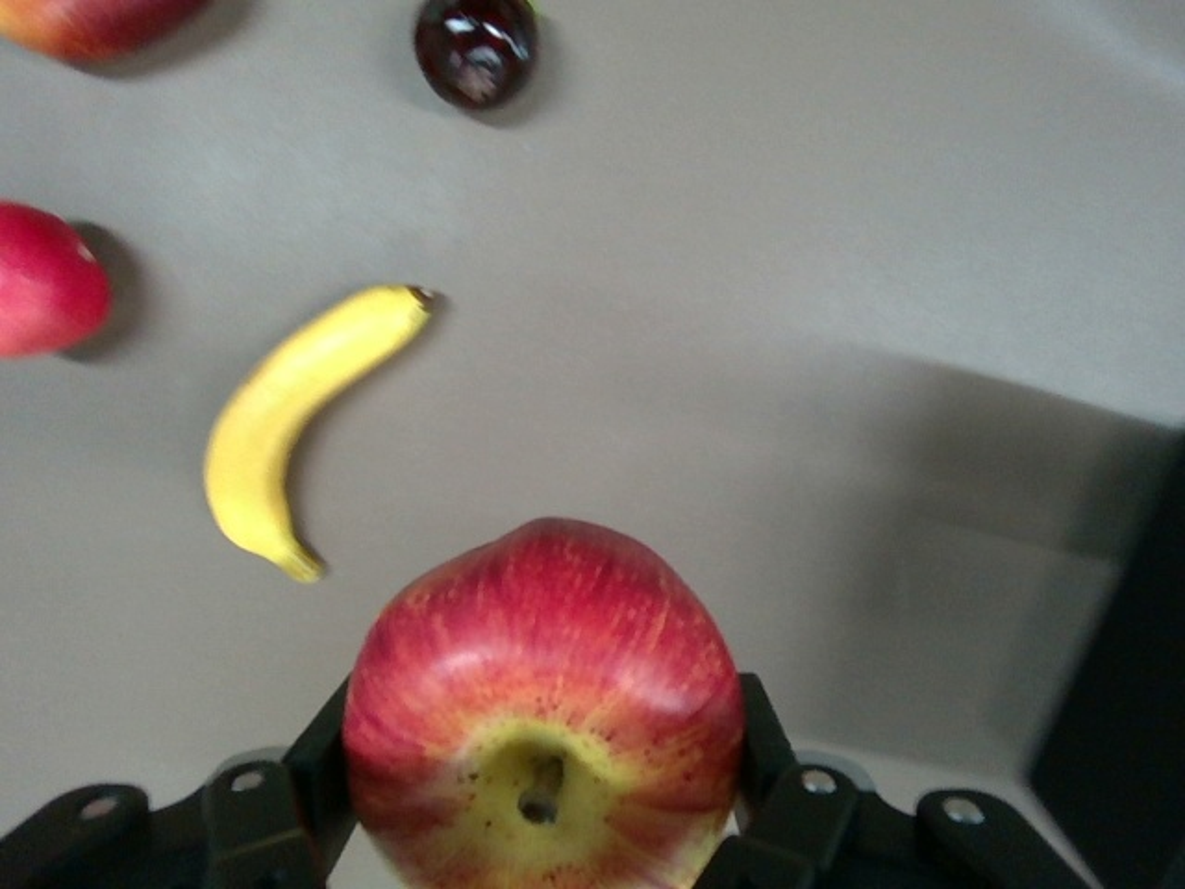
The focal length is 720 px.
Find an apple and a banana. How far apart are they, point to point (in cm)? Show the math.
Apple: pixel (543, 712), depth ≈ 11.0 cm
Banana: pixel (287, 425), depth ≈ 39.5 cm
Difference across the image ≈ 17.2 cm
Depth difference = 39.5 - 11.0 = 28.5 cm
Distance = √(difference across the image² + depth difference²) = √(17.2² + 28.5²) = 33.3 cm
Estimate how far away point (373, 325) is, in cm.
38.4
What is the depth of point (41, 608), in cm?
44.6
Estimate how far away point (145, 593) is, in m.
0.447
